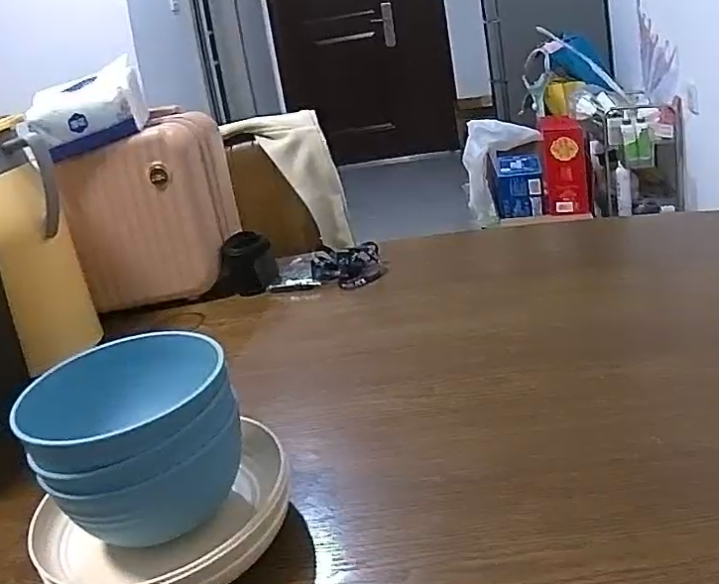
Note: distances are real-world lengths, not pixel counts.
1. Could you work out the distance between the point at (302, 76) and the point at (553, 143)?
3.28 m
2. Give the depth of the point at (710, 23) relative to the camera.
1.75 m
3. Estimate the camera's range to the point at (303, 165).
1.14 m
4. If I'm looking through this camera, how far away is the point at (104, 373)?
0.51 m
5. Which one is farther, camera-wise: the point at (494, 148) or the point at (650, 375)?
the point at (494, 148)
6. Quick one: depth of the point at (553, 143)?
2.16 m
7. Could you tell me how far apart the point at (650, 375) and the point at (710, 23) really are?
1.59 m
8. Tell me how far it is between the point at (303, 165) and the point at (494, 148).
1.55 m
